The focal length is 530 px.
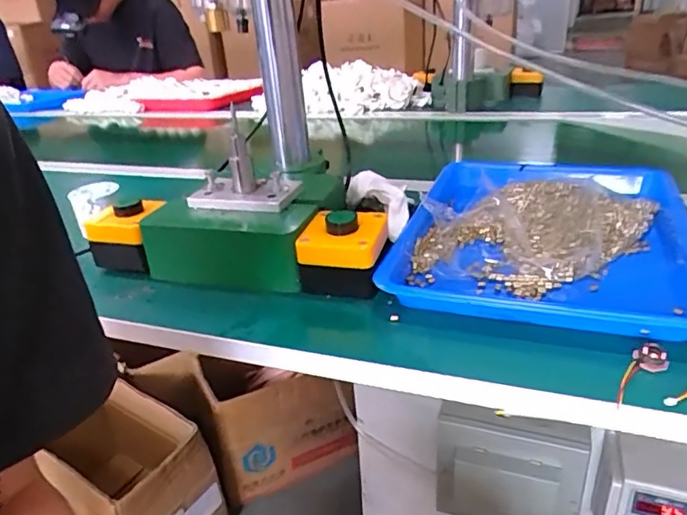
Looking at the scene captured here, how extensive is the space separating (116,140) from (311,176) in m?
1.179

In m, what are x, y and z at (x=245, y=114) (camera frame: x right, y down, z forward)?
(-0.256, -0.371, 1.389)

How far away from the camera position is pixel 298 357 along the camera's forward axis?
404 mm

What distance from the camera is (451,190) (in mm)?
718

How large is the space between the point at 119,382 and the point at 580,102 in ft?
3.780

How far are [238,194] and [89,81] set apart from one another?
1.598 meters

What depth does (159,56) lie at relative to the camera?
192.9 cm

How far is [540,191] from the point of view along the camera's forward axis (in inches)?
23.06

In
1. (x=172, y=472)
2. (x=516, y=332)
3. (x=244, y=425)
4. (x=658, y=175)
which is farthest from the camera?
(x=244, y=425)

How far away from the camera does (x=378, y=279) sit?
1.434 feet

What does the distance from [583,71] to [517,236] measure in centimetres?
66.6

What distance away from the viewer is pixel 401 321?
428 mm

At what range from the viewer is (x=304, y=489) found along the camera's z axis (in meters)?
1.178

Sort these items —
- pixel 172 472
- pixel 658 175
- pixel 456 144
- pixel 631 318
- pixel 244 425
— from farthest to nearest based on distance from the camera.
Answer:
pixel 456 144 → pixel 244 425 → pixel 172 472 → pixel 658 175 → pixel 631 318

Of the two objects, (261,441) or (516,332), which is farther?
(261,441)

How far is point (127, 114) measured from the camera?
4.942 feet

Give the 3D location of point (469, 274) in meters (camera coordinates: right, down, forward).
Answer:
(0.112, 0.016, 0.477)

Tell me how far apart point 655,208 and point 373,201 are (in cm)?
29.1

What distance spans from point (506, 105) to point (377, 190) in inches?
28.23

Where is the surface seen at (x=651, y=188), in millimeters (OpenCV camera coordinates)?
(361, -81, 626)

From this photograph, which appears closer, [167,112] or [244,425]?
[244,425]

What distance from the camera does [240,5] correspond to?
657 mm

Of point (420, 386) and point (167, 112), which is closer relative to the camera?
point (420, 386)
